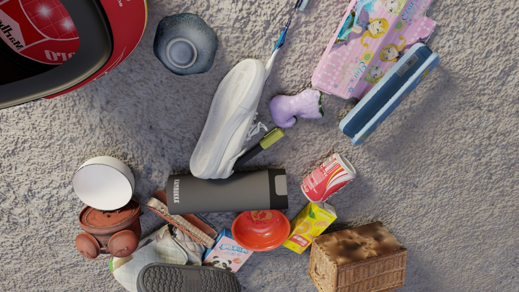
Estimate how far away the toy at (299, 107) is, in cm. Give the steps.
Endpoints: (270, 113), (321, 102)
True size ≈ 9.7 cm
Size in the image = √((321 - 270)² + (113 - 102)²) = 52 px
Focal length ≈ 370 px
Distance from the camera = focal length · true size / size in the image = 370 · 9.7 / 52 = 69.0 cm
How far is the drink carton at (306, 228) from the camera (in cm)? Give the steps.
Endpoints: (285, 247), (328, 204)
True size ≈ 13.9 cm
Size in the image = √((328 - 285)² + (247 - 204)²) = 61 px
Distance from the camera = focal length · true size / size in the image = 370 · 13.9 / 61 = 84.3 cm
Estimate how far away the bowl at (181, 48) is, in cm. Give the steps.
Endpoints: (153, 44), (218, 44)
True size ≈ 10.8 cm
Size in the image = 218 - 153 = 65 px
Distance from the camera = focal length · true size / size in the image = 370 · 10.8 / 65 = 61.5 cm
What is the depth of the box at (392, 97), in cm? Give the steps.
Endpoints: (430, 49), (347, 135)
True size ≈ 21.4 cm
Size in the image = √((430 - 347)² + (135 - 49)²) = 120 px
Distance from the camera = focal length · true size / size in the image = 370 · 21.4 / 120 = 66.0 cm
